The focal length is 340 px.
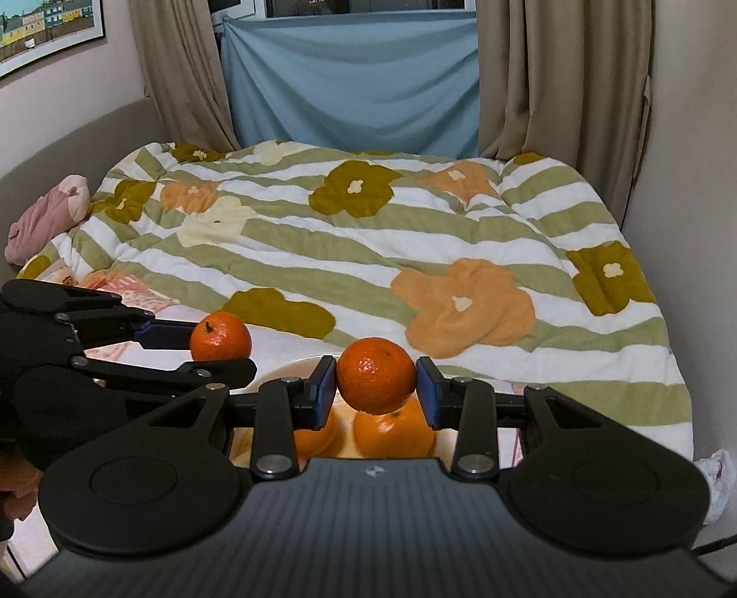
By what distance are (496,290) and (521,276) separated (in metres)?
0.066

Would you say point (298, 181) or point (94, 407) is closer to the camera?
point (94, 407)

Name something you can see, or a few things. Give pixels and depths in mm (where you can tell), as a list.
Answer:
- oranges [395, 433]: 223 mm
- blue sheet [350, 77]: 1245 mm
- plate [281, 370]

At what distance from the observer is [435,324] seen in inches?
23.58

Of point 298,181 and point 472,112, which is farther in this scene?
point 472,112

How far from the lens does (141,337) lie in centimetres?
16.6

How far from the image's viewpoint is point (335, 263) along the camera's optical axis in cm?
73.0

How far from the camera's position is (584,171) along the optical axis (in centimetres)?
105.2

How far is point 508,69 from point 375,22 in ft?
1.899

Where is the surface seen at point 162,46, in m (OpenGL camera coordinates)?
(-0.973, 1.097, -1.079)

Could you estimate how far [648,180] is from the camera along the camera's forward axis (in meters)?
0.856

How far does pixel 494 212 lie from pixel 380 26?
0.924 metres

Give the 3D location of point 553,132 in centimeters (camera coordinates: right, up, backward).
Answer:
(58.8, 48.6, -92.4)

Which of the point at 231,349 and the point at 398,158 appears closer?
the point at 231,349

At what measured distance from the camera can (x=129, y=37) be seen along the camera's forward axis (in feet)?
3.425

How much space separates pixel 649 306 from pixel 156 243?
1266 millimetres

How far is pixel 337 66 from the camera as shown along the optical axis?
48.21 inches

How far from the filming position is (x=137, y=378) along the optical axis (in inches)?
4.45
